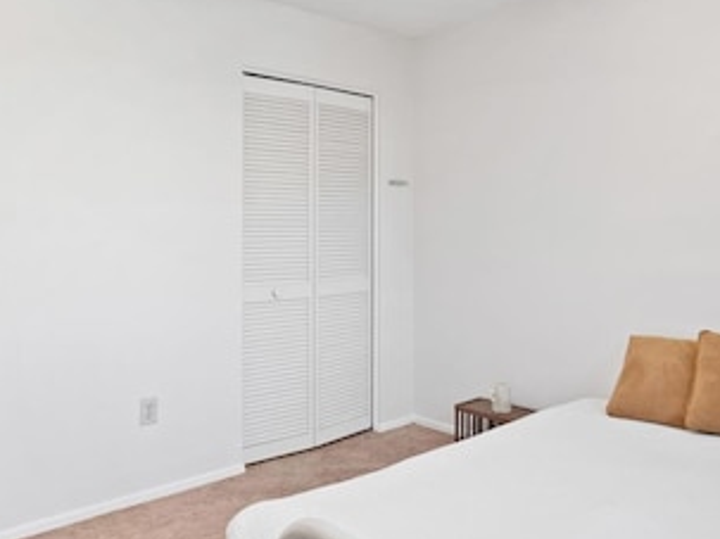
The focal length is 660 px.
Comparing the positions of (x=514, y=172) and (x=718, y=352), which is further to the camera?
(x=514, y=172)

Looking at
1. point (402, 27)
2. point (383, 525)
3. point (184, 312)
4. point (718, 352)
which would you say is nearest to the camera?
point (383, 525)

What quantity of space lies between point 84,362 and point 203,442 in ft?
2.33

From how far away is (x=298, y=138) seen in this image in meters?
3.62

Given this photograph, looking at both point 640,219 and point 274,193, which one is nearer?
point 640,219

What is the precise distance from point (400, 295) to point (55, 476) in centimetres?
209

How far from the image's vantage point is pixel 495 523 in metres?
1.70

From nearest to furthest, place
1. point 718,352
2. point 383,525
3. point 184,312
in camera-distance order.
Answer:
point 383,525 < point 718,352 < point 184,312

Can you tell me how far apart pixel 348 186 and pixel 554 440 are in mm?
2016

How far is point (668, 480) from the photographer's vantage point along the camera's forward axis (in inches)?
76.9

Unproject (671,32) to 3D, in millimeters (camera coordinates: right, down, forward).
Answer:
(1382, -1053, 2774)

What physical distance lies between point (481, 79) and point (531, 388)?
1728mm

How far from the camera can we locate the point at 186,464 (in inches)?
127

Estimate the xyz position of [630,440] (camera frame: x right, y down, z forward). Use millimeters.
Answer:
(974, 605, 2352)

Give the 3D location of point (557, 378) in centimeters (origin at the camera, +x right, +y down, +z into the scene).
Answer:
(102, 55, 336)

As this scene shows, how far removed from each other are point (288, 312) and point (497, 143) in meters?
1.48

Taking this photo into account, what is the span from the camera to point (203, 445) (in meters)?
3.28

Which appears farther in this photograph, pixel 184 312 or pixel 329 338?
pixel 329 338

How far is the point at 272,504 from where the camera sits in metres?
1.90

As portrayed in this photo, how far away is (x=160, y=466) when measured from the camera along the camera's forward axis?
3149 mm

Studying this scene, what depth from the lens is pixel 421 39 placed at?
4041 mm

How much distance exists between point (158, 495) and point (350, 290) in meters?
1.47

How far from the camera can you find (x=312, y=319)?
3750mm
